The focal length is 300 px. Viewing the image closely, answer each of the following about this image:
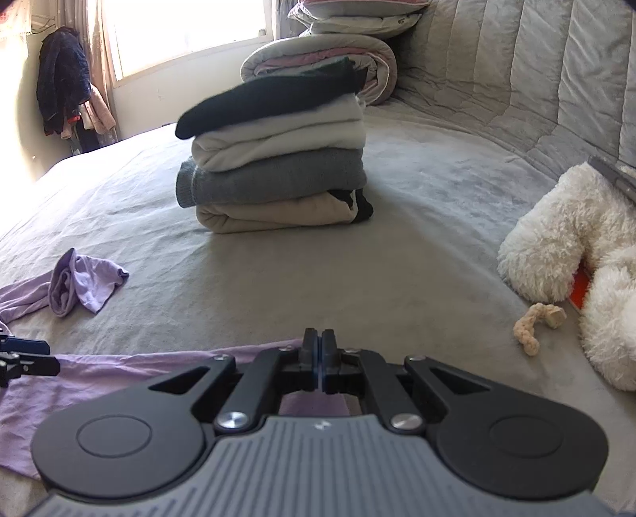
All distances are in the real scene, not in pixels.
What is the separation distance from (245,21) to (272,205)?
2.56 metres

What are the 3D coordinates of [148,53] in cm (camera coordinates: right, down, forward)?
(-151.5, -186.4, 177.1)

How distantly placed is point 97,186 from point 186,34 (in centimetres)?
215.1

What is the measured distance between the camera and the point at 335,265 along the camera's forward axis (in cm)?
26.4

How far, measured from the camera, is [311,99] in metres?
0.23

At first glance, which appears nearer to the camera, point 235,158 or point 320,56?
point 235,158

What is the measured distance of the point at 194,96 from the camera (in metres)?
2.05

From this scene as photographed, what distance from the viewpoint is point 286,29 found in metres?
1.69

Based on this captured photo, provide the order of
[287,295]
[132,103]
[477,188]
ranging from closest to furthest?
1. [287,295]
2. [477,188]
3. [132,103]

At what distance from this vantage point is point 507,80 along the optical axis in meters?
0.42

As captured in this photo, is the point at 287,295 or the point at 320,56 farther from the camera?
the point at 320,56

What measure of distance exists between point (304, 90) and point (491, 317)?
0.24 m

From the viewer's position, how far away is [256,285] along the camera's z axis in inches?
10.09

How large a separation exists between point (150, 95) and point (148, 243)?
8.154ft

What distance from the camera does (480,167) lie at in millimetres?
380

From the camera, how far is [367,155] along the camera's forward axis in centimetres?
47.1

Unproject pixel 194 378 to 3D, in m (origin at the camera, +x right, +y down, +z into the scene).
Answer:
(-0.036, 0.033, 0.075)

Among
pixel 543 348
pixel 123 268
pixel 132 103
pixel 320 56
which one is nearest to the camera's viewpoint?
pixel 543 348

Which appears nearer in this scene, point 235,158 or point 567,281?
point 567,281

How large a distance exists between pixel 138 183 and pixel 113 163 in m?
0.46

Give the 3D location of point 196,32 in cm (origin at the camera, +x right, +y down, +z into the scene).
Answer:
(-106.1, -198.9, 177.5)

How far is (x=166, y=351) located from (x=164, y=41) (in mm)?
2816

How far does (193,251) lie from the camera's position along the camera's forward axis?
31.1cm
